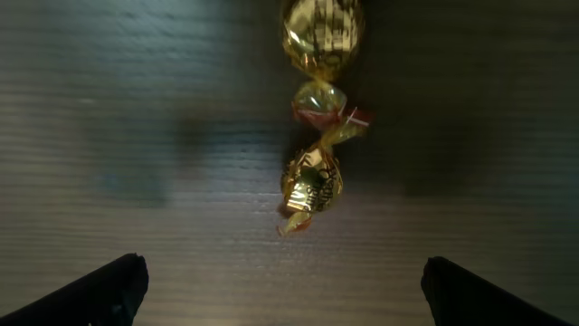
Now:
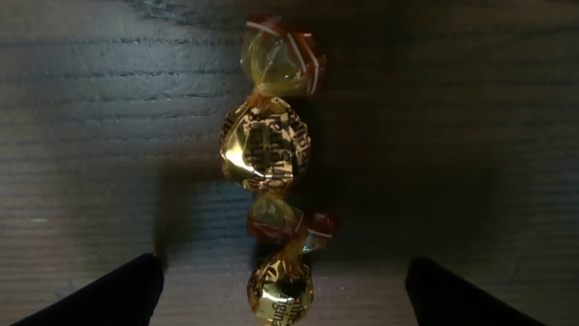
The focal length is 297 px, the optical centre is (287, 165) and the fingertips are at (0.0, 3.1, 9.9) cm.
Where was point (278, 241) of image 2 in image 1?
[319, 127]
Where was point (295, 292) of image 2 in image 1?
[327, 178]
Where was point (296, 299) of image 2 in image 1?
[328, 184]
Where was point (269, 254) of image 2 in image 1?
[305, 146]
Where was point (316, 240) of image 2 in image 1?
[353, 128]
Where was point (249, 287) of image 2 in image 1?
[283, 178]
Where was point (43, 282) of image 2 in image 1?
[84, 167]
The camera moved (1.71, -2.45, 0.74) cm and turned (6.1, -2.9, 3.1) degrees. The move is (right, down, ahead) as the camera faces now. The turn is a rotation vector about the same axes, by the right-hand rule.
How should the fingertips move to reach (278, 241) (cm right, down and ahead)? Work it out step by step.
Match in image 1: (319, 127)
Lens distortion: small
With the camera's turn undone = (319, 127) rotated by (-6.1, 2.9, -3.1) degrees = (333, 157)
Shift in y = 157 − 241 = -84 px
Pixels from centre = 157 − 165 = -8 px
Depth = (focal length × move down − pixels from centre × move ahead) ÷ shift = (297 × (-2.45) − (-8) × 0.74) ÷ (-84) = (-727.65 − (-5.92)) ÷ (-84) = -721.73 ÷ (-84) = 8.6 cm
Right of the camera = (x − centre x) × depth ÷ focal length = (278 − 287) × 8.6 ÷ 297 = -0.3 cm
Down from the camera = (y − centre y) × depth ÷ focal length = (241 − 165) × 8.6 ÷ 297 = 2.2 cm
From the fingertips = (right, down, depth) − fingertips = (-0.3, 2.2, 8.6) − (0.0, 3.1, 9.9) = (-0.3, -0.9, -1.3) cm
Is that point where the fingertips would close? maybe
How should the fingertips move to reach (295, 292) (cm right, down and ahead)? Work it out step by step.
Match in image 1: (327, 178)
Lens distortion: small
With the camera's turn undone = (327, 178) rotated by (-6.1, 2.9, -3.1) degrees = (344, 208)
Shift in y = 208 − 292 = -84 px
Pixels from centre = 208 − 165 = 43 px
Depth = (focal length × move down − pixels from centre × move ahead) ÷ shift = (297 × (-2.45) − 43 × 0.74) ÷ (-84) = (-727.65 − 31.82) ÷ (-84) = -759.47 ÷ (-84) = 9.0 cm
Right of the camera = (x − centre x) × depth ÷ focal length = (295 − 287) × 9.0 ÷ 297 = 0.2 cm
Down from the camera = (y − centre y) × depth ÷ focal length = (292 − 165) × 9.0 ÷ 297 = 3.8 cm
From the fingertips = (right, down, depth) − fingertips = (0.2, 3.8, 9.0) − (0.0, 3.1, 9.9) = (0.2, 0.7, -0.9) cm
Is that point where the fingertips would close? yes
